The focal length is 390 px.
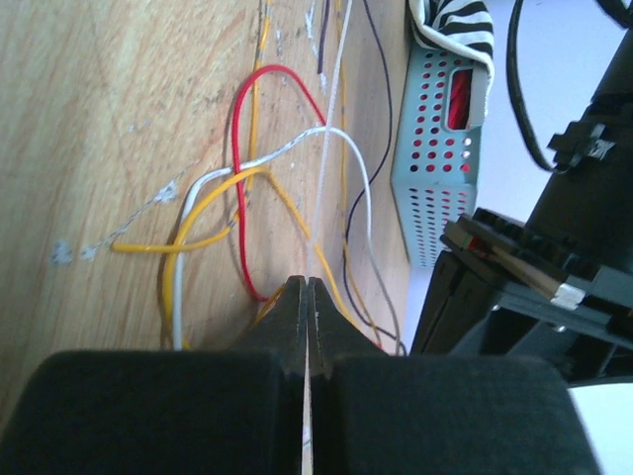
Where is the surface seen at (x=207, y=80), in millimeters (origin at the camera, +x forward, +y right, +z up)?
(106, -31, 44)

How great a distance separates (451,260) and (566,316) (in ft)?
0.156

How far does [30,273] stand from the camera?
66 mm

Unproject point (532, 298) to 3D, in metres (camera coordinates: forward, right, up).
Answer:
(0.139, 0.077, -0.021)

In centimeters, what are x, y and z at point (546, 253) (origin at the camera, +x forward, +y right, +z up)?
(13.3, 7.9, -0.5)

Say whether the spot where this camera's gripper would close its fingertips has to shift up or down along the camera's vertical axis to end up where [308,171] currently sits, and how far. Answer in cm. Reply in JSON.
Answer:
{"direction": "up", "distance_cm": 4.9}

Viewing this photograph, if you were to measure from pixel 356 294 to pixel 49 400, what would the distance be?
0.867 ft

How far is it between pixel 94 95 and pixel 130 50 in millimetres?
14

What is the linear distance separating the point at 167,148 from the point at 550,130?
2.318 feet

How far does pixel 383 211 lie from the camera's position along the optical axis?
0.371 meters

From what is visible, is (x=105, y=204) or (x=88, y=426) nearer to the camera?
(x=88, y=426)

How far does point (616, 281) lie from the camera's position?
0.406 feet

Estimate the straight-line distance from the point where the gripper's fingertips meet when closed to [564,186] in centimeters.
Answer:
10.9

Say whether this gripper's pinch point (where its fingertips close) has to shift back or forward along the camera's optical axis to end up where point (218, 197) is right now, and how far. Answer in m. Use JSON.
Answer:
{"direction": "back", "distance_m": 0.034}

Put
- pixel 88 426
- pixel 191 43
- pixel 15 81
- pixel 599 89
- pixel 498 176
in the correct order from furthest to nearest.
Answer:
pixel 498 176 > pixel 599 89 > pixel 191 43 > pixel 15 81 > pixel 88 426

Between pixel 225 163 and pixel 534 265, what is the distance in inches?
4.19

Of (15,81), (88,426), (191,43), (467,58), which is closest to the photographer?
(88,426)

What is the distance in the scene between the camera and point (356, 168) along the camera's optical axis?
26.1cm

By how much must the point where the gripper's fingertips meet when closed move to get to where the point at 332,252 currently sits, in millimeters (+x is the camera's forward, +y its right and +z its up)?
(78, 14, 10)

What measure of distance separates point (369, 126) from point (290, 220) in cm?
15.1

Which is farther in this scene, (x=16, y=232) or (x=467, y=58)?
(x=467, y=58)

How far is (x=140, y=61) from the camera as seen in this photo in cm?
8.5

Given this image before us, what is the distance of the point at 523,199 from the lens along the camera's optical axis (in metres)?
0.640

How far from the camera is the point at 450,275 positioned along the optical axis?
6.58 inches

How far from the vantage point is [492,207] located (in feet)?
2.146

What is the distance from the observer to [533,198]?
25.03 inches

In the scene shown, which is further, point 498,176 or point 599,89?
point 498,176
